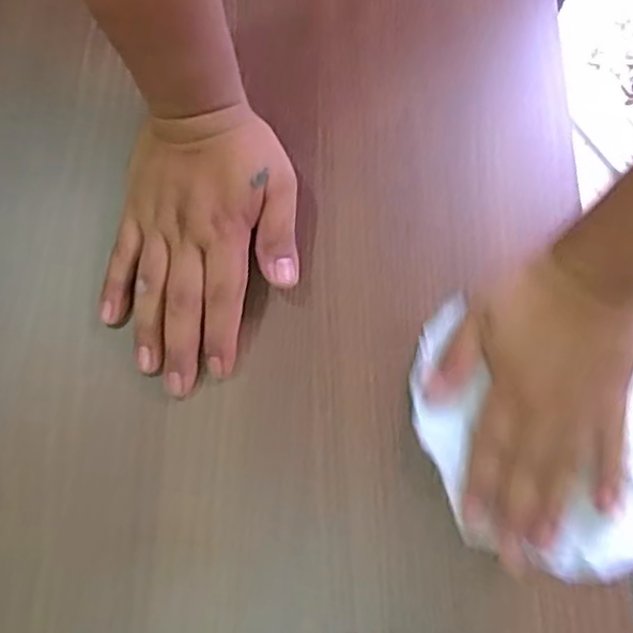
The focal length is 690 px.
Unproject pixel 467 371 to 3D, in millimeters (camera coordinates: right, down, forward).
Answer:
(88, 29, 405)

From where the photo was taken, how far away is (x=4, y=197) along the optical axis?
441mm

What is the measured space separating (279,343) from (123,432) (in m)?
0.10

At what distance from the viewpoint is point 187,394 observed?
0.42 m

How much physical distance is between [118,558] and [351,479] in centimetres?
13.3

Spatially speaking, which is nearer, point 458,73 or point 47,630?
point 47,630

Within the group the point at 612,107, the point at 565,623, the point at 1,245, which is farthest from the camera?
the point at 612,107

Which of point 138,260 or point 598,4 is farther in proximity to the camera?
point 598,4

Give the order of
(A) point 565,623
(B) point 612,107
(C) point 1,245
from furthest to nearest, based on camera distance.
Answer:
(B) point 612,107 → (C) point 1,245 → (A) point 565,623

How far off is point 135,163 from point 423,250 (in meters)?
0.19

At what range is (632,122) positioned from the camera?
3.090 feet

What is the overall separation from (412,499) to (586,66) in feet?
2.65

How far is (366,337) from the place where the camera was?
1.408 feet

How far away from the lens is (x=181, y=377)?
411mm

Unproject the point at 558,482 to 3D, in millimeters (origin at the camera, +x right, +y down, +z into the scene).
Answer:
(134, 88, 396)

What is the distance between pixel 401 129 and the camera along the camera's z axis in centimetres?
45.5

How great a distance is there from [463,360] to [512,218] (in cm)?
10.6

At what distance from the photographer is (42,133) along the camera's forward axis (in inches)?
17.80

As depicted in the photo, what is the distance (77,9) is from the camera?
462 millimetres

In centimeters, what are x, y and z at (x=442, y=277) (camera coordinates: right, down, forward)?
(8.0, -2.7, 43.5)

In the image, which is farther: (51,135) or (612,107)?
(612,107)

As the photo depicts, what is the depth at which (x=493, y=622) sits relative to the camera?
0.40 metres

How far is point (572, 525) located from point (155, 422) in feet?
0.79
